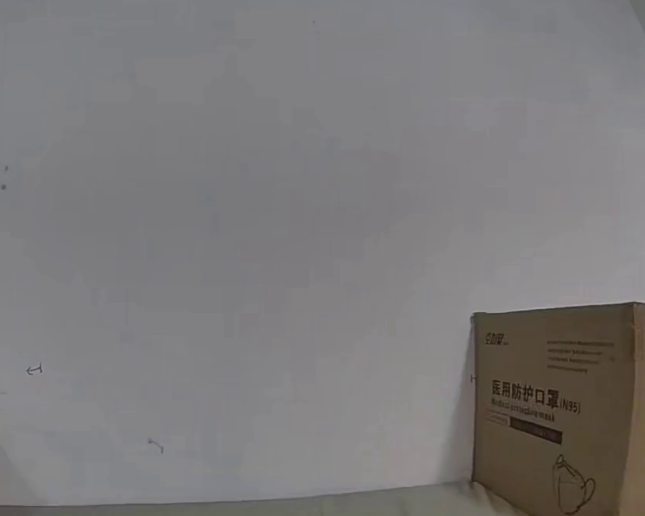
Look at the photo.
Check which of the spot at pixel (450, 254) and the spot at pixel (597, 347) is farther from the camera. -> The spot at pixel (450, 254).
Distance of the spot at pixel (418, 286) relative to the spot at pixel (324, 183)? -> 1.3 feet.
How far is the spot at pixel (450, 254) located from the spot at pixel (128, 353)? -> 3.1 feet.
